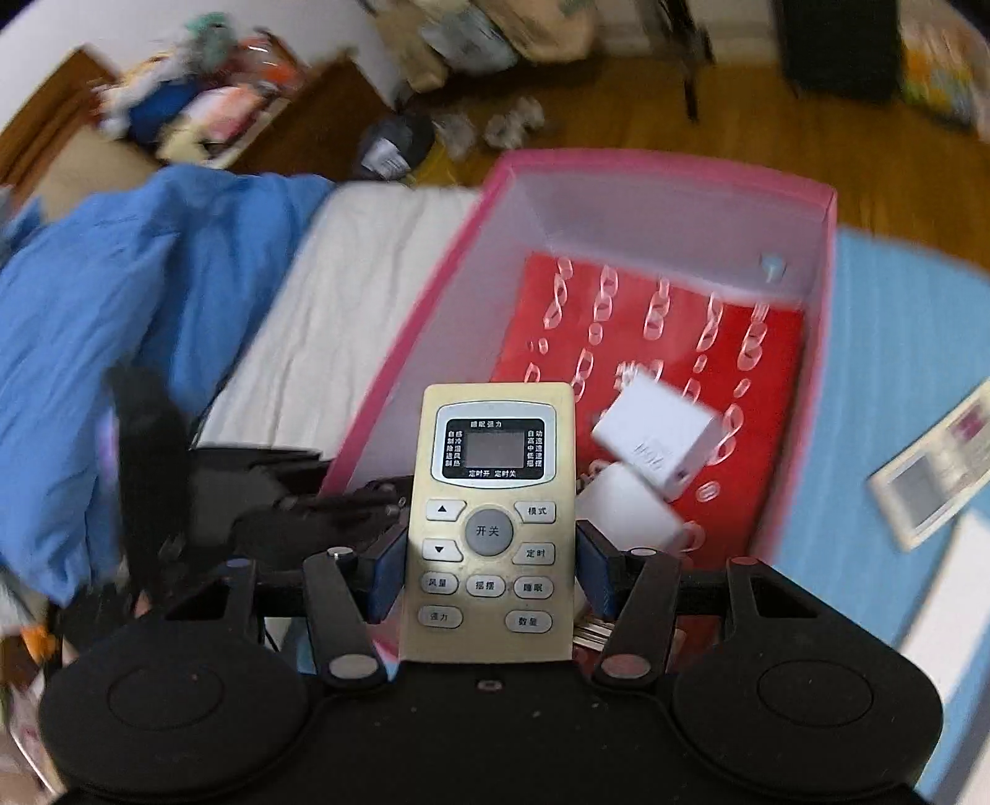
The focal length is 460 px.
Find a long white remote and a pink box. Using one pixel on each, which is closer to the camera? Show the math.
Long white remote: pixel (489, 557), depth ≈ 12.5 cm
Pink box: pixel (710, 225), depth ≈ 24.7 cm
Compare the depths: 12.5 < 24.7
Closer to the camera: long white remote
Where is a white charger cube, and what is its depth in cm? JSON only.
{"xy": [665, 434], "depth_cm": 23.5}
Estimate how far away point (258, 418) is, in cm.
47.6
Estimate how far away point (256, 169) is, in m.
0.74
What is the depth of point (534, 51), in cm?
99.5
